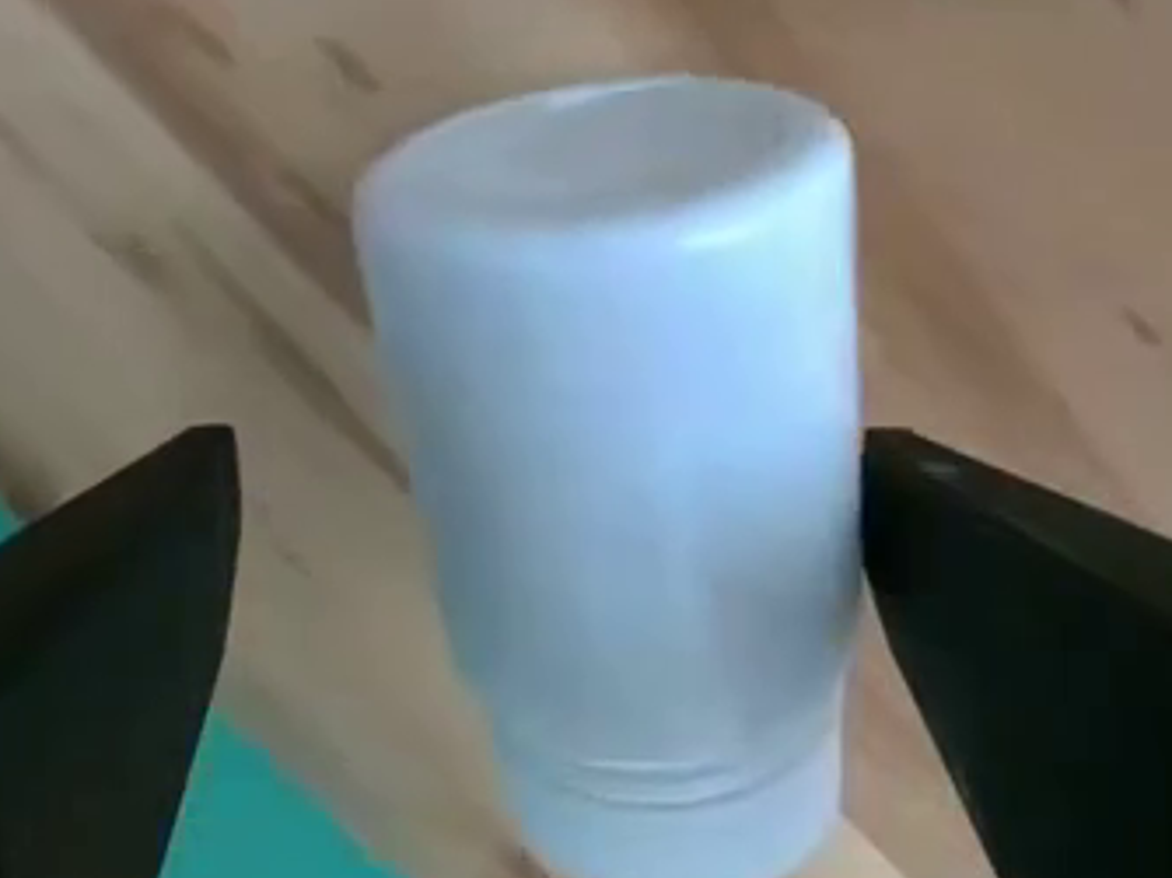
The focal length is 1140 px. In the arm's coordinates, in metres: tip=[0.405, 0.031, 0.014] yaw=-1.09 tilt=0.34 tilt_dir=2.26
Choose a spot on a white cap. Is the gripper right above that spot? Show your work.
White cap: pixel (603, 225)
Spot straight below the gripper: (566, 467)
Error right in the picture ≈ 0.005 m
Error up in the picture ≈ 0.032 m
Picture right, in the arm's axes = (cos(yaw), sin(yaw)) = (cos(-1.09), sin(-1.09)) = (0.462, -0.887)
Picture up, in the arm's axes = (-sin(yaw), cos(yaw)) = (0.887, 0.462)
Move = error right * picture right + error up * picture up = 0.005 * (0.462, -0.887) + 0.032 * (0.887, 0.462) = (0.031, 0.010) m
Target = tip + move = (0.405, 0.031) + (0.031, 0.010) = (0.436, 0.041) m
Distance to move = sqrt(0.031^2 + 0.010^2) = 0.033 m
Lined up (within 0.02 m)? 0.033 >= 0.02, so no
